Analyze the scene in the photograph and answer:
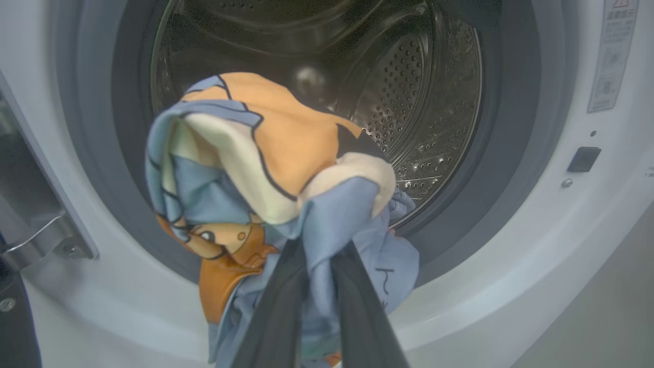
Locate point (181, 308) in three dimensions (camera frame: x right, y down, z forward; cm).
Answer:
(-12.5, 11.5, 22.0)

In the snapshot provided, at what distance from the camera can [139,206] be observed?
6.48 inches

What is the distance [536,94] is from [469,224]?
11.6 cm

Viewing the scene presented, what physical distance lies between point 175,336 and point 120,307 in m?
0.056

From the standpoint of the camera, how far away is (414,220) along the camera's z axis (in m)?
0.284

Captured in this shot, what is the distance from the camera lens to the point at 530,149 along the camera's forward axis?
0.181 metres

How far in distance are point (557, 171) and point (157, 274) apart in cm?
33.0

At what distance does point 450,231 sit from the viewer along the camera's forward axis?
0.777 feet

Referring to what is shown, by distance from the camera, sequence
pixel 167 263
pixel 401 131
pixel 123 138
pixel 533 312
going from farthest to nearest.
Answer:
pixel 401 131
pixel 533 312
pixel 167 263
pixel 123 138

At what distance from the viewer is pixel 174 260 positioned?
0.193 meters

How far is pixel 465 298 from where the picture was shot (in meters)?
0.269

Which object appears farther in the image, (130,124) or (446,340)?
(446,340)

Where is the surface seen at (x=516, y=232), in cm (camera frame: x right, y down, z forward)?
(17.7, 5.1, 23.0)

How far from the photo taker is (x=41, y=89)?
11.2cm

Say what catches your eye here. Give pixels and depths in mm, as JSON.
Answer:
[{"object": "grey gasket", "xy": [510, 153], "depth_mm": 192}]

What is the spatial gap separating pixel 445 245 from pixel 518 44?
168 millimetres

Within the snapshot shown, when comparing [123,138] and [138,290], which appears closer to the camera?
[123,138]

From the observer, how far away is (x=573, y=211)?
219 millimetres
